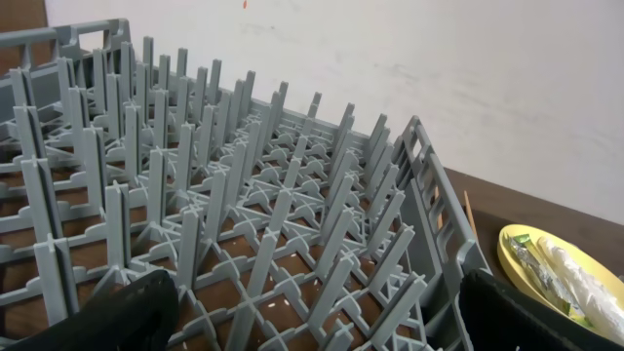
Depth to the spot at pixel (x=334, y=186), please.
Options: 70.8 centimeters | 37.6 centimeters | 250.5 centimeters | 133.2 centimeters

37.6 centimeters

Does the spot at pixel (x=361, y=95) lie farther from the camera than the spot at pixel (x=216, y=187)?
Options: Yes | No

Yes

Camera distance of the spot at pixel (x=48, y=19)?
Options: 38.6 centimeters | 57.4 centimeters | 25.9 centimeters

57.4 centimeters

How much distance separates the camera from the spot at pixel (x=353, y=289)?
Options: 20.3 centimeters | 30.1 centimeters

30.1 centimeters

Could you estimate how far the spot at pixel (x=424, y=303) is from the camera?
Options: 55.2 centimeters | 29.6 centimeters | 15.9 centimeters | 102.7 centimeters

29.6 centimeters

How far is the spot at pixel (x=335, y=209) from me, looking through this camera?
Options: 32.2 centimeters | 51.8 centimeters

32.2 centimeters

